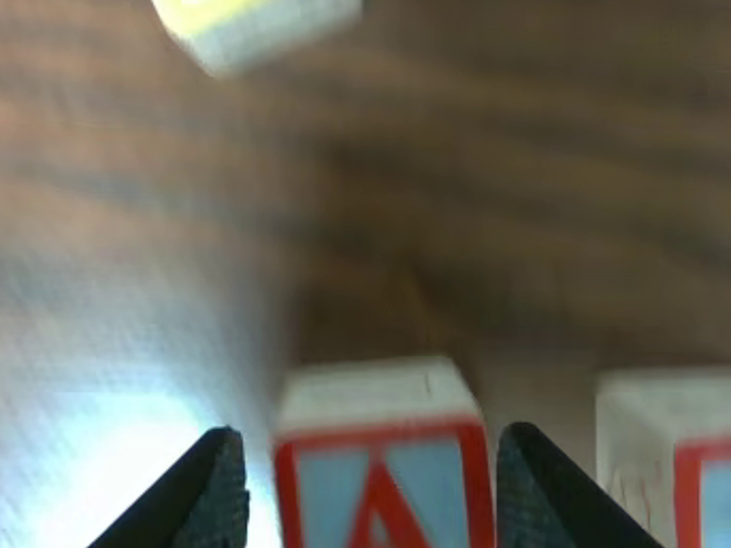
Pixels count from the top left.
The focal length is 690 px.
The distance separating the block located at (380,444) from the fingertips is 0.6 cm.
